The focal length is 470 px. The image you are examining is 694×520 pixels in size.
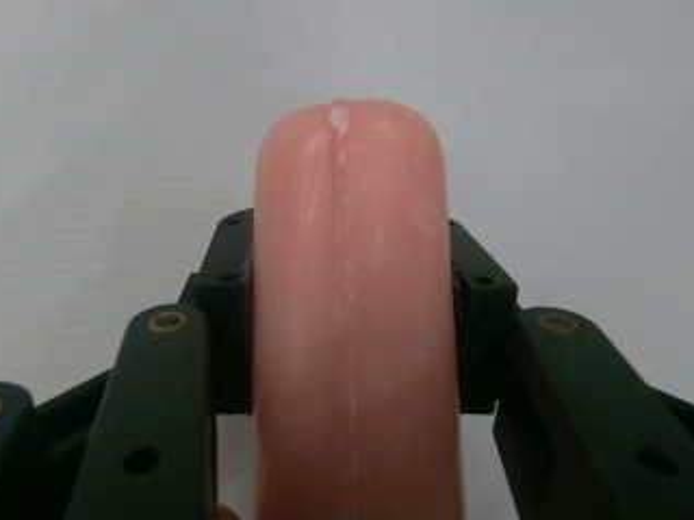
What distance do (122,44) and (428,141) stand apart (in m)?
0.105

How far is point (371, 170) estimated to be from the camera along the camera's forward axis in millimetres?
62

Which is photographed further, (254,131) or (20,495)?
(254,131)

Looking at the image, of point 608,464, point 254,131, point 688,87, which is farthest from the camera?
point 688,87

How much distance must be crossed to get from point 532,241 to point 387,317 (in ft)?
0.280

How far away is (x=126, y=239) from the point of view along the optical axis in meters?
0.116

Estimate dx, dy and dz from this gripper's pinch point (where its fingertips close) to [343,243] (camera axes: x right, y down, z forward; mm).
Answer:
(4, 2, -47)

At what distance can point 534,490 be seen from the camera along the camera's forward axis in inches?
2.71

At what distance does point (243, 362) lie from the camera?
0.247ft

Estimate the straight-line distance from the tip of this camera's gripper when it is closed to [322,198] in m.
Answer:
0.046

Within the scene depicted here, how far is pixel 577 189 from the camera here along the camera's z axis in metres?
0.137

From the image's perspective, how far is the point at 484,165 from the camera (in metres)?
0.134

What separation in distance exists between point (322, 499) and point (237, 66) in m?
0.113

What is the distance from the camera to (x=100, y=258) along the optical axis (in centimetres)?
11.5

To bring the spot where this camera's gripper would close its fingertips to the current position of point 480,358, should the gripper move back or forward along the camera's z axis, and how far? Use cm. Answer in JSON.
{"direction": "back", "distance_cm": 2.8}

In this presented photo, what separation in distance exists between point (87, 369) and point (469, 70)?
0.131m

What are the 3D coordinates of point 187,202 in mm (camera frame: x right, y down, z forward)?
(-42, -15, 121)

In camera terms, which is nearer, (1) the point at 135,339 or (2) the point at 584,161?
(1) the point at 135,339

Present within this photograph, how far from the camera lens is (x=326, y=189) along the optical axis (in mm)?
61

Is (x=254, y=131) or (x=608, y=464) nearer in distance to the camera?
(x=608, y=464)

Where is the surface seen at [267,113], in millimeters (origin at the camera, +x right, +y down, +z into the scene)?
(-22, -40, 128)

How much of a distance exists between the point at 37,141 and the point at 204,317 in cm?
8.4

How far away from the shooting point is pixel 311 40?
13.4 cm

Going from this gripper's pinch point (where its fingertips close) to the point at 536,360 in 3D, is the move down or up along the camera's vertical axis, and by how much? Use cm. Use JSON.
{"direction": "down", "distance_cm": 1.9}

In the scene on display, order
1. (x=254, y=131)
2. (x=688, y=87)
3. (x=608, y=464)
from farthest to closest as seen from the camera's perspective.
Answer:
1. (x=688, y=87)
2. (x=254, y=131)
3. (x=608, y=464)

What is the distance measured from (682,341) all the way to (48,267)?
0.166m

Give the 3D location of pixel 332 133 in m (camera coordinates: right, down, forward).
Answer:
(-0.002, -0.017, 0.063)
